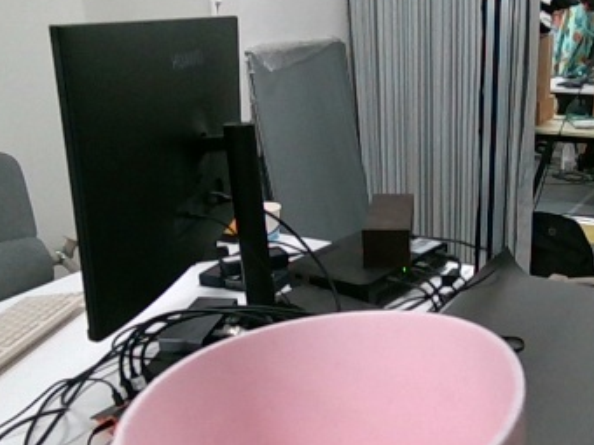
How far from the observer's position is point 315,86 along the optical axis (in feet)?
8.09

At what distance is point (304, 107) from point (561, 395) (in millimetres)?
1761

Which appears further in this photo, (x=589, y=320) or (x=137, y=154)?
(x=589, y=320)

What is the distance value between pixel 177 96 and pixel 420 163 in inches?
69.79

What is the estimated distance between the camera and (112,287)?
76.2cm

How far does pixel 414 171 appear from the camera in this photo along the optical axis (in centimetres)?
256.7

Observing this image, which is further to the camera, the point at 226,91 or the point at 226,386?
the point at 226,91

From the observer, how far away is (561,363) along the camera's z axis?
88.1cm

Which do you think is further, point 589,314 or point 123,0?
point 123,0

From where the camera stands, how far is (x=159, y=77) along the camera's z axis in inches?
33.14

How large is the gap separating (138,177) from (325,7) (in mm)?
1920

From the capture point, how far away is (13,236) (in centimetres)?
204.9

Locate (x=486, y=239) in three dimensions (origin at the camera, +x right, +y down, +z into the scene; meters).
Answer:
(0.356, 0.032, 1.236)

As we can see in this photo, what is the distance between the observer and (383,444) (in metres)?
0.16

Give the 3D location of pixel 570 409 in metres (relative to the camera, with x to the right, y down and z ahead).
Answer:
(0.333, 0.229, 0.779)

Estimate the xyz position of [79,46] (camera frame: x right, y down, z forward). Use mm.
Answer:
(-199, -163, 676)

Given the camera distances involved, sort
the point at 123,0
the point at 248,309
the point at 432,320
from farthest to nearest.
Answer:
the point at 123,0 → the point at 248,309 → the point at 432,320

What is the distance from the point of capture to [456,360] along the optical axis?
141mm

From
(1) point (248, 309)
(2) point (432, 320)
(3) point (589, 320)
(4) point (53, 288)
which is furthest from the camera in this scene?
(4) point (53, 288)

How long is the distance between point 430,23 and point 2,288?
1594mm

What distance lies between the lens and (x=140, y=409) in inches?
5.05

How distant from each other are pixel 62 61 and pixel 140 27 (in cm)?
16.0

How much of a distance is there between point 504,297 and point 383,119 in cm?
158.5
